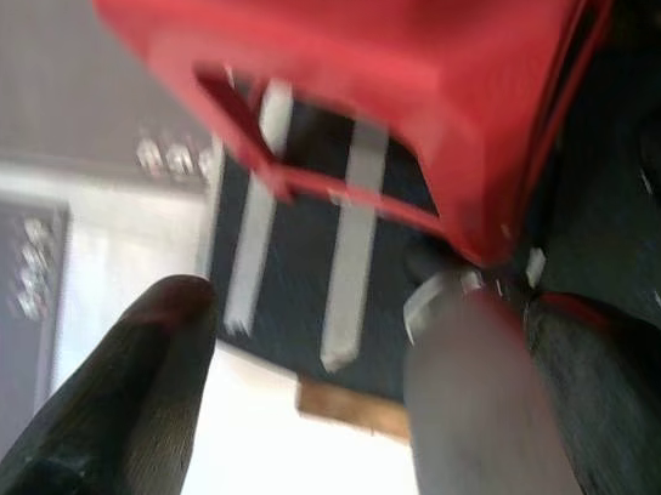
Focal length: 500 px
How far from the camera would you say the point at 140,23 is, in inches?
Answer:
9.8
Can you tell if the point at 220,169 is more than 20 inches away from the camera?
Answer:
Yes
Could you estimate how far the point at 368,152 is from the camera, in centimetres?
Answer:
57.3
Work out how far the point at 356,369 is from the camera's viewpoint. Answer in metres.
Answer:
0.643
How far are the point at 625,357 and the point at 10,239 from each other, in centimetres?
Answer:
99.2
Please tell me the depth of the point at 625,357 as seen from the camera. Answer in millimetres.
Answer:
70
